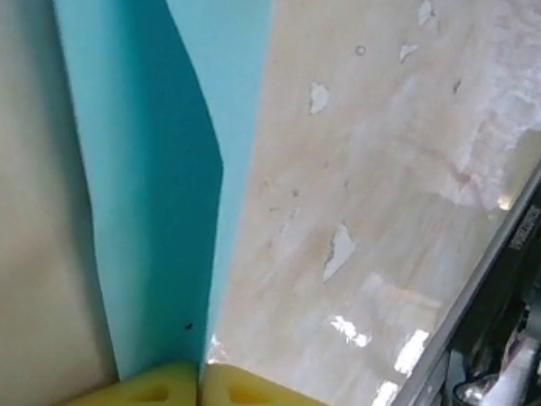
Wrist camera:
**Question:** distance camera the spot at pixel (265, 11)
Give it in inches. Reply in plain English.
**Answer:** Looking through the camera, the spot at pixel (265, 11) is about 3.3 in away.

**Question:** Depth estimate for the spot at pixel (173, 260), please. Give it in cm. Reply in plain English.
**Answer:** The spot at pixel (173, 260) appears at a camera distance of 8.2 cm.

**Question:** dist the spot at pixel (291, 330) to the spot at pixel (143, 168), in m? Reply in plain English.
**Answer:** The spot at pixel (291, 330) and the spot at pixel (143, 168) sit about 0.069 m from each other.

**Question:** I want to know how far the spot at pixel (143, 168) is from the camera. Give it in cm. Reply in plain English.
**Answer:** The spot at pixel (143, 168) lies at roughly 7.2 cm from the camera.

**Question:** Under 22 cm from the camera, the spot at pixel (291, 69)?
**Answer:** yes

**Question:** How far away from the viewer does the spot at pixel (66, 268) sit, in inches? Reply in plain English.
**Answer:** Relative to the camera, the spot at pixel (66, 268) sits at a depth of 2.7 in.

